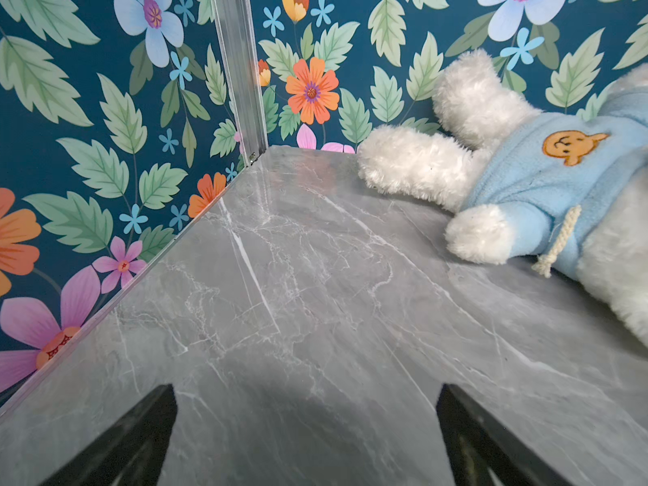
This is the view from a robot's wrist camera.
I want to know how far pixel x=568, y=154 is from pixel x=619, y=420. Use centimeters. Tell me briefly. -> The straight-line distance between pixel x=568, y=154 and pixel x=619, y=420 is 17.0 cm.
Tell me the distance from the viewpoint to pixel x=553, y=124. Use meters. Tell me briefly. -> Measured from the camera, pixel x=553, y=124 is 0.235 m away.
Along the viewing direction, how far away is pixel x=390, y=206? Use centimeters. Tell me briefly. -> Pixel x=390, y=206 is at a depth of 32.3 cm.
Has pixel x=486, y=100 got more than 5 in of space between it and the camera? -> yep
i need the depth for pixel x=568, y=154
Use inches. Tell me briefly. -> The z-distance from the camera to pixel x=568, y=154 is 8.5 in.
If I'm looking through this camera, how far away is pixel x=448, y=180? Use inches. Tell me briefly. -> From the viewpoint of this photo, pixel x=448, y=180 is 10.3 in away.
